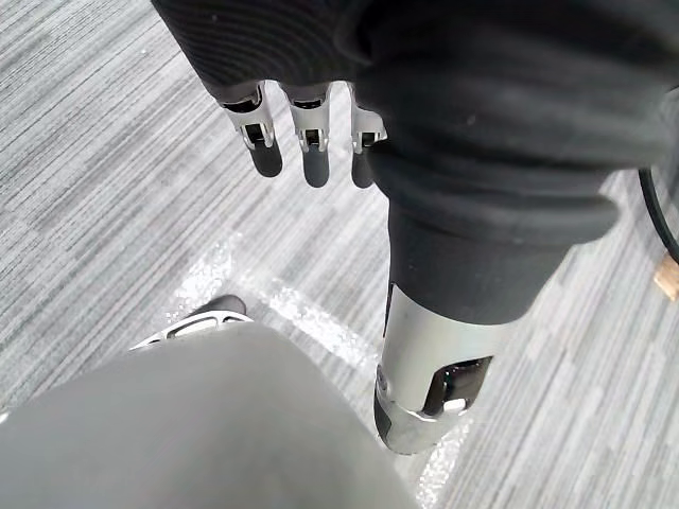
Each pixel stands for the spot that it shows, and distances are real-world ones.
The spot at pixel (372,249) and the spot at pixel (231,304) are 0.257 meters apart.
The spot at pixel (224,83) appears at a camera distance of 0.093 meters.
Looking through the camera, the spot at pixel (173,208) is about 0.510 meters away.
The camera is separated from the spot at pixel (373,202) by 0.595 meters.
